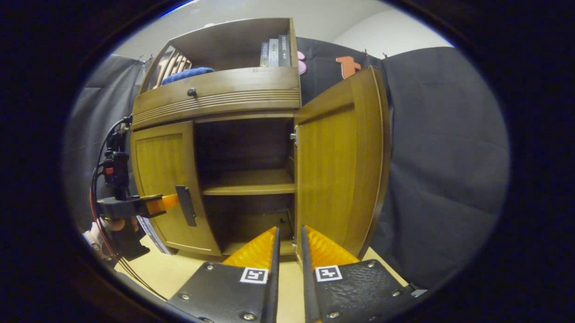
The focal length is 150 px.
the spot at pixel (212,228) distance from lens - 0.353 m
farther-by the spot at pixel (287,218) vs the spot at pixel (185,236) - 0.320 m
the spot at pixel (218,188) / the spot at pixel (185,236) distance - 0.223 m
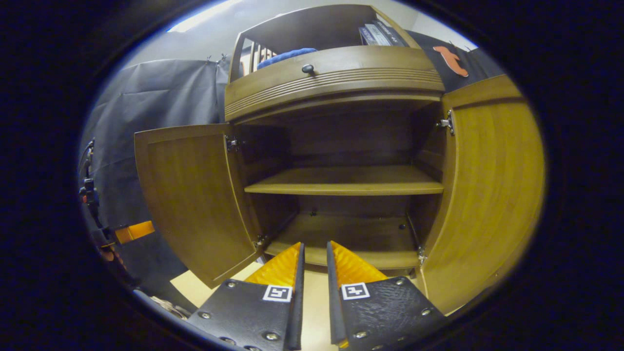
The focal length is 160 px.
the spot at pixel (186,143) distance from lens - 0.235 m
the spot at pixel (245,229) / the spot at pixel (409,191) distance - 0.417 m
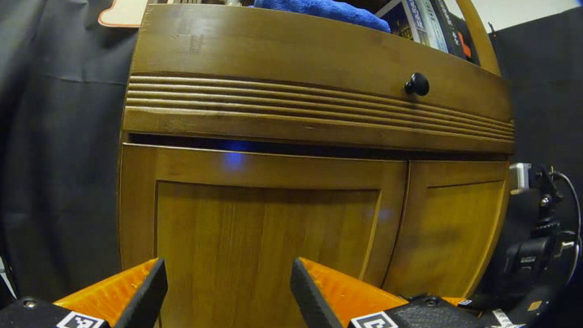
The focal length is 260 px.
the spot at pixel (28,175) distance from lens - 0.338 m
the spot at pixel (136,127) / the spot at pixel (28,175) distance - 0.469 m
